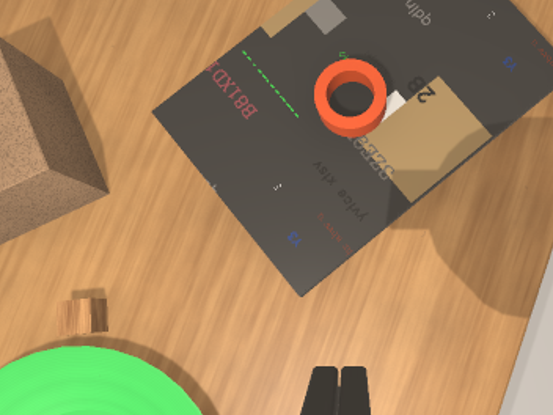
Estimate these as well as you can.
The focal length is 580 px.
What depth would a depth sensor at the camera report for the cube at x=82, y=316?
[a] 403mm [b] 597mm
a
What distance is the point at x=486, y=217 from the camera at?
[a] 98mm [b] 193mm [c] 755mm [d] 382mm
d
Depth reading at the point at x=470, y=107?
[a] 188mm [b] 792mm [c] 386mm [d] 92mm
c
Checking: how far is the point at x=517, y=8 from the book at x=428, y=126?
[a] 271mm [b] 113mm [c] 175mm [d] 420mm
b
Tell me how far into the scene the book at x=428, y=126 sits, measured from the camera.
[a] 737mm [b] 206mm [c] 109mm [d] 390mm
d
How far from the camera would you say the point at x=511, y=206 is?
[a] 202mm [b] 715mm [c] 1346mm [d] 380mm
d
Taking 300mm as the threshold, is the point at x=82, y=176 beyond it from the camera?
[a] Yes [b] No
a
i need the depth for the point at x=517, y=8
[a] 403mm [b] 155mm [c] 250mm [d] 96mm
a
